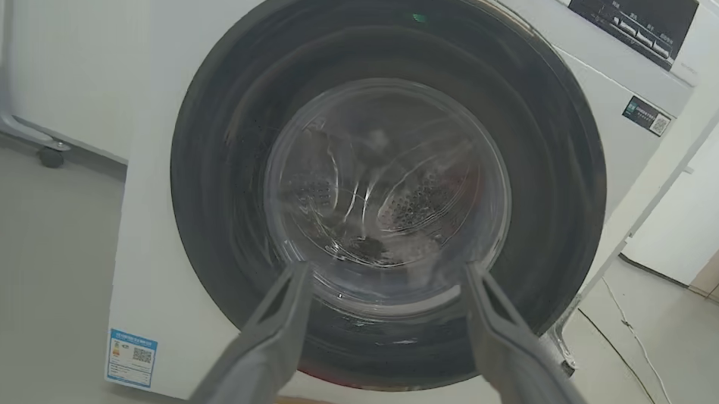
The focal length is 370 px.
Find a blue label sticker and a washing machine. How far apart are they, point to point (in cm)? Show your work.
Blue label sticker: at (132, 349), depth ≈ 52.2 cm
Washing machine: at (411, 99), depth ≈ 40.8 cm
Offset in the image plane ≈ 50.7 cm
Depth offset = 52.2 − 40.8 = 11.4 cm
Distance = √(offset in the image plane² + depth offset²) = √(50.7² + 11.4²) = 52.0 cm
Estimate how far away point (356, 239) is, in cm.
50.1
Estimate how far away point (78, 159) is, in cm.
98.2
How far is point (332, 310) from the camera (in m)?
0.48
